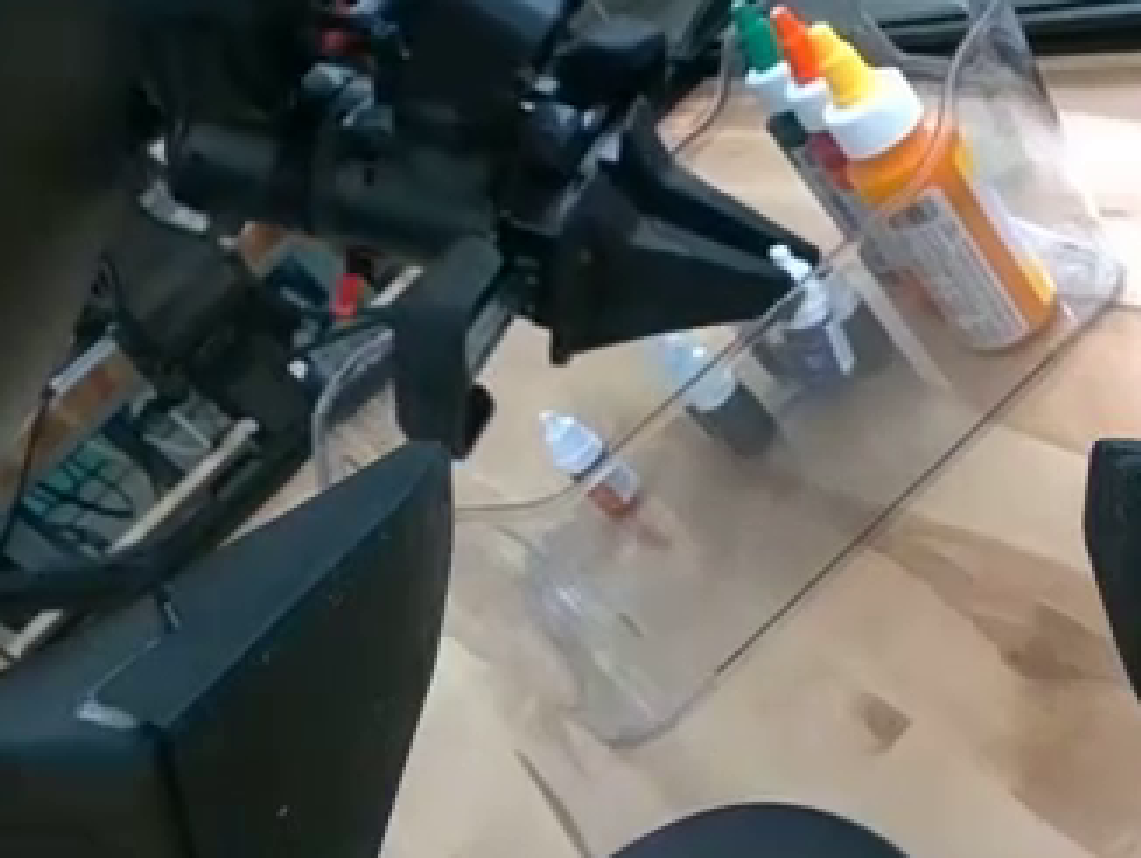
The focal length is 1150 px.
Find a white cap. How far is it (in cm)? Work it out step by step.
Location: (876, 124)
Opposite edges: (842, 144), (909, 87)
Size in pixels = sqrt((909 - 842)**2 + (144 - 87)**2) = 88 px
Real size ~ 2.7 cm
Depth = focal length * real size / size in pixels = 1150 * 2.7 / 88 = 35.3 cm
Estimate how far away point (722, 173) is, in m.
0.653
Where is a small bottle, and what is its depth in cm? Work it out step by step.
Location: (985, 278)
Opposite edges: (840, 56), (1021, 339)
Size in pixels = sqrt((1021 - 840)**2 + (339 - 56)**2) = 336 px
Real size ~ 10.8 cm
Depth = focal length * real size / size in pixels = 1150 * 10.8 / 336 = 37.0 cm
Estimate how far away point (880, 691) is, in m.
0.303
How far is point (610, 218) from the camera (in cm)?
34.0
